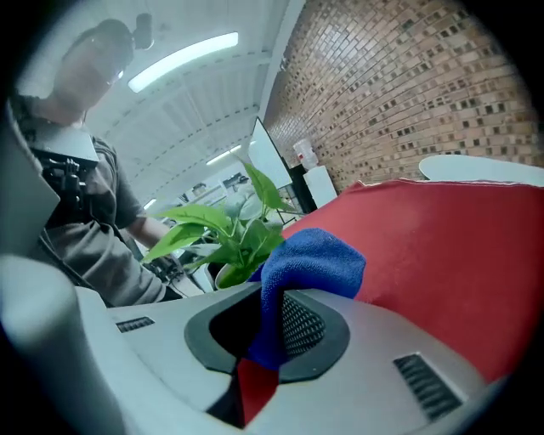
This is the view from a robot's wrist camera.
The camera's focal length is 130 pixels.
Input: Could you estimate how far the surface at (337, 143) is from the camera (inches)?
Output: approximately 64.1 in
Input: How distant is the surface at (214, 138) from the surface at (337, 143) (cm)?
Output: approximately 419.6 cm
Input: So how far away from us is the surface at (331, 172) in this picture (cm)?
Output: approximately 211.2 cm
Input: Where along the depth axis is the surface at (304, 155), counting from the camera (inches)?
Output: approximately 82.2 in
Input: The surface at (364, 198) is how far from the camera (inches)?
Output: approximately 14.6 in
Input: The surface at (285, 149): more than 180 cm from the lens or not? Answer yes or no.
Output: yes
